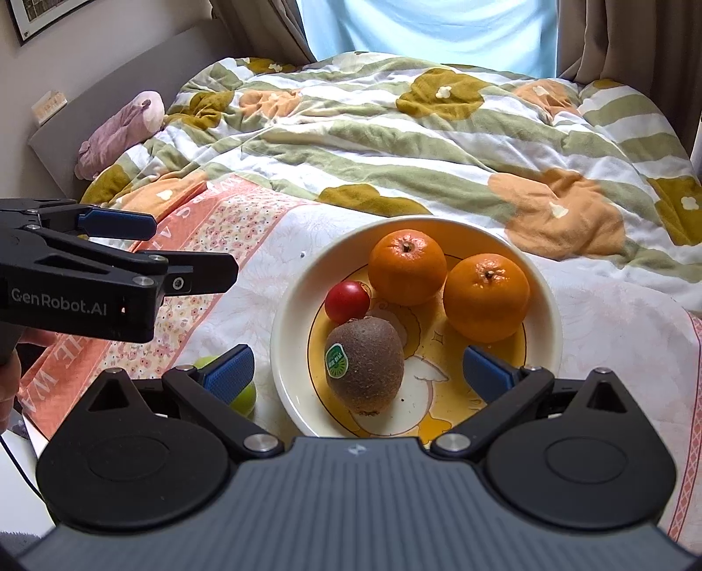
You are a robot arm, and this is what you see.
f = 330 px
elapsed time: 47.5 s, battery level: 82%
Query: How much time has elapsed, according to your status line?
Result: The elapsed time is 47.5 seconds.
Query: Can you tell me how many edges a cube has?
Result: 12 edges
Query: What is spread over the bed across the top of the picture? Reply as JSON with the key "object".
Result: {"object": "duvet"}
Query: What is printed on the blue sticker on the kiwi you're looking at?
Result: The sticker on the kiwi is green and white, not blue, and its print is too small to read clearly.
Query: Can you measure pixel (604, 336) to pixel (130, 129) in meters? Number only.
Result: 1.274
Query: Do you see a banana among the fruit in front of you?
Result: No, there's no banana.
